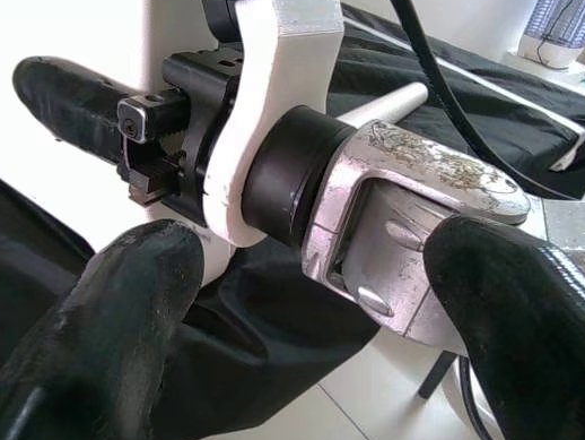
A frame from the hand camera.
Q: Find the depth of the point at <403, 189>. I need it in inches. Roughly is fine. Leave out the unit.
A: 5
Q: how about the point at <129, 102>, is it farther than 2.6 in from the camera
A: yes
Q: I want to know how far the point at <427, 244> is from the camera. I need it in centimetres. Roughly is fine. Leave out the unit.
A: 10
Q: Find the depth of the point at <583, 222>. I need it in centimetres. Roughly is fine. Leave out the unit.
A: 14
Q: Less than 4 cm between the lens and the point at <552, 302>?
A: no
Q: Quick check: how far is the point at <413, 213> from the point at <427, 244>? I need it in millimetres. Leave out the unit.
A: 16
